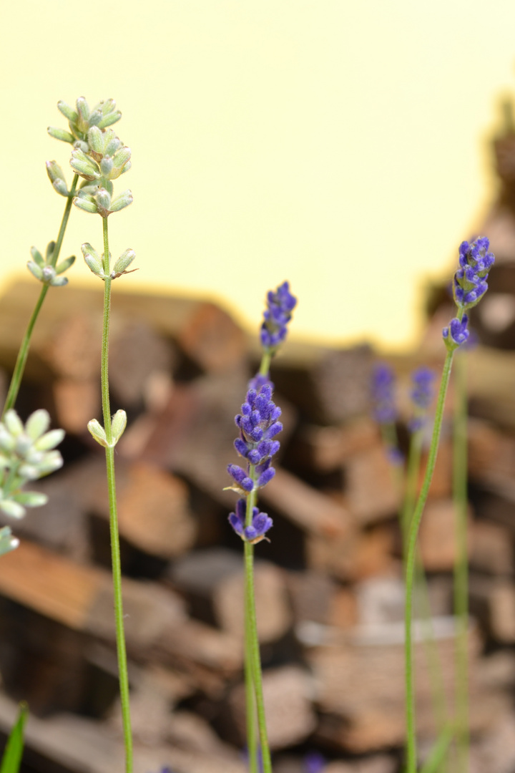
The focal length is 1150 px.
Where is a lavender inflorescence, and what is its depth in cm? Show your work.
Location: (468, 287)
Endpoints: (452, 349), (482, 237)
Apparent size = √((482 − 452)² + (349 − 237)²) = 116 px
True size ≈ 3.5 cm
Distance from the camera = focal length × true size / apparent size = 1150 × 3.5 / 116 = 34.7 cm
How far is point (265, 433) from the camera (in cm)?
33.3
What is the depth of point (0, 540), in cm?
29.2
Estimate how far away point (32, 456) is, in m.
0.281
